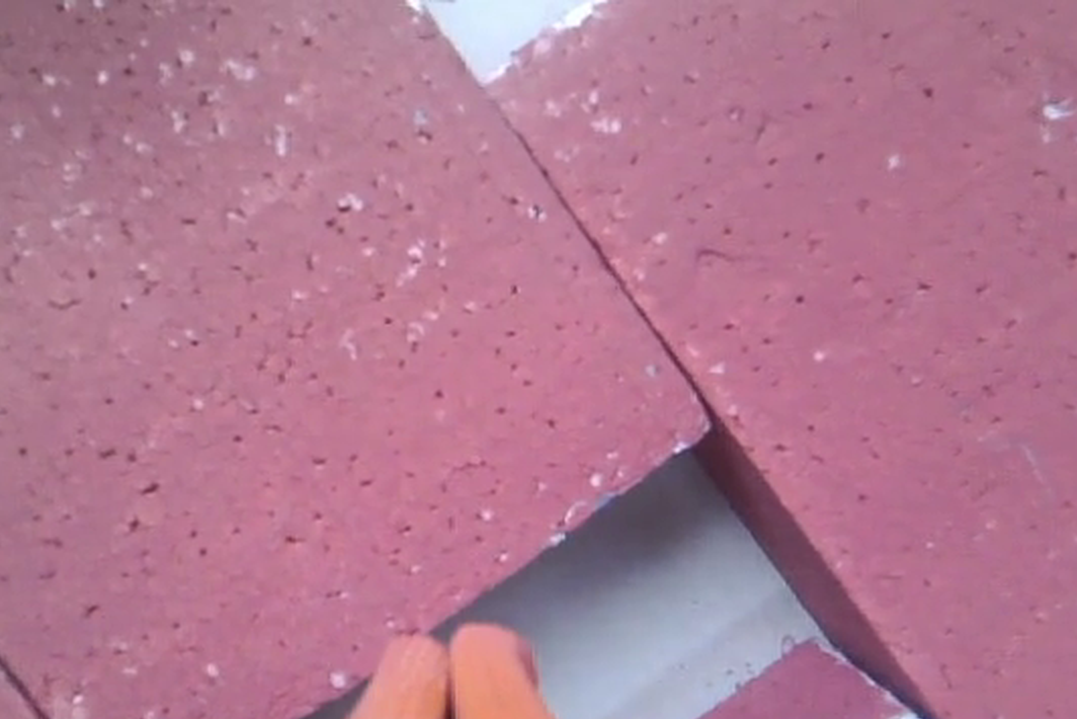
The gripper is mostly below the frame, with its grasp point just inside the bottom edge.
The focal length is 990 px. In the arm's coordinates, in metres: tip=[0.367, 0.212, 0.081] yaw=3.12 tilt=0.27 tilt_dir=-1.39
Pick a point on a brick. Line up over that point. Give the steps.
Brick: pixel (229, 353)
Going straight down, the gripper lands at: (467, 610)
Error right in the image ≈ -0.040 m
Error up in the image ≈ 0.041 m
Image right, in the arm's axes = (cos(yaw), sin(yaw)) = (cos(3.12), sin(3.12)) = (-1.000, 0.022)
Image up, in the arm's axes = (-sin(yaw), cos(yaw)) = (-0.022, -1.000)
Move = error right * image right + error up * image up = -0.040 * (-1.000, 0.022) + 0.041 * (-0.022, -1.000) = (0.039, -0.042) m
Target = tip + move = (0.367, 0.212) + (0.039, -0.042) = (0.406, 0.170) m
Distance to move = sqrt(0.039^2 + (-0.042)^2) = 0.057 m
Lined up to begin with (within 0.02 m)? 0.057 >= 0.02, so no
